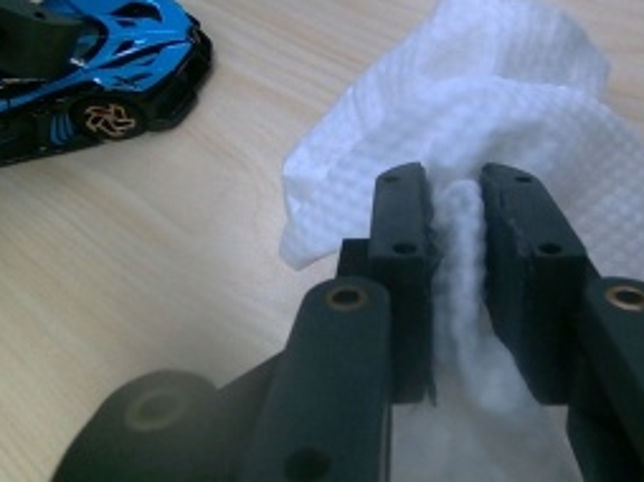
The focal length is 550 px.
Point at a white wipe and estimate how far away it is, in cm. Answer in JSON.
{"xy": [477, 95], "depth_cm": 12.0}
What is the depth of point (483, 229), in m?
0.10
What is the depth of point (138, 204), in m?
0.18
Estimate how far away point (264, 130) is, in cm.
19.5
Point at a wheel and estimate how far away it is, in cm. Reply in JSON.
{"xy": [107, 120], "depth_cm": 19.3}
